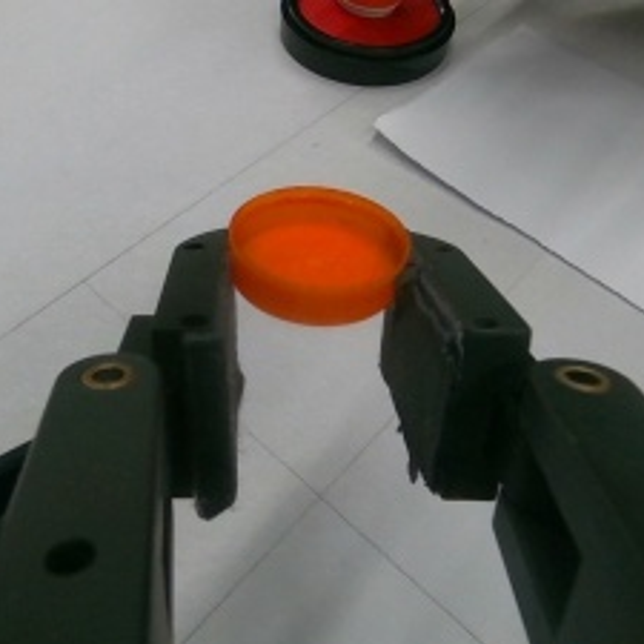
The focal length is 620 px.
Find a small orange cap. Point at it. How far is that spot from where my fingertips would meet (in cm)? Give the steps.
Where the fingertips would meet: at (296, 316), depth ≈ 10.8 cm
Small orange cap: at (319, 253), depth ≈ 11.0 cm
Ahead = object depth − fingertip depth = 11.0 − 10.8 = 0.2 cm
Right of the fingertips ≈ 0.4 cm
Down from the fingertips ≈ -1.1 cm
Total distance = √(ahead² + right² + down²) = √(0.2² + 0.4² + (-1.1)²) = 1.2 cm
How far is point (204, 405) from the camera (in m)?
0.08
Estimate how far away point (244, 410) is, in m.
0.16
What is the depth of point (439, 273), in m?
0.10
